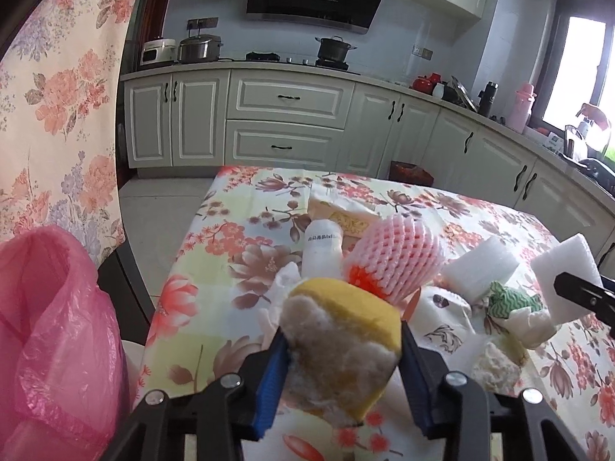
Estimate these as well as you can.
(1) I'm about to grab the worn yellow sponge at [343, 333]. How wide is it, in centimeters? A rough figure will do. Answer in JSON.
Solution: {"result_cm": 5}
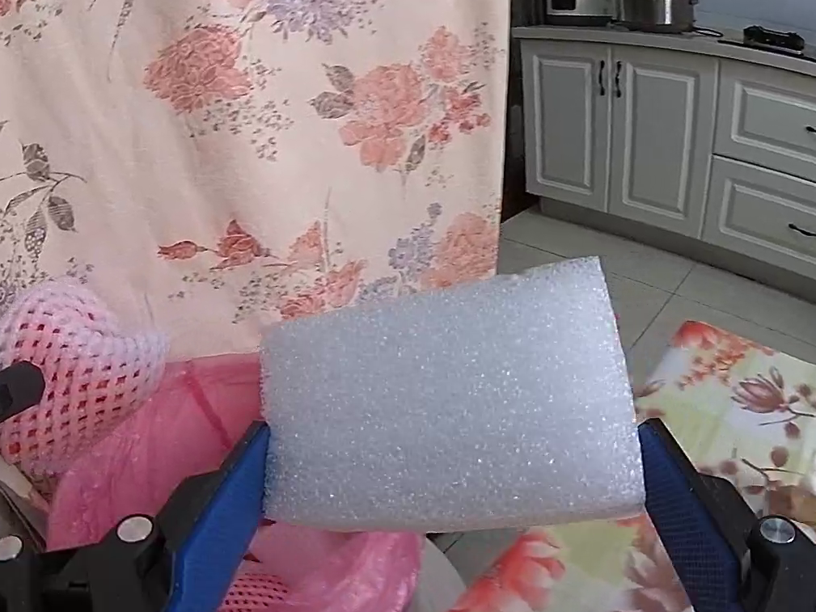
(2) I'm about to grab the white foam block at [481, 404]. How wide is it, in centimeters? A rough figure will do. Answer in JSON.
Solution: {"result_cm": 5}
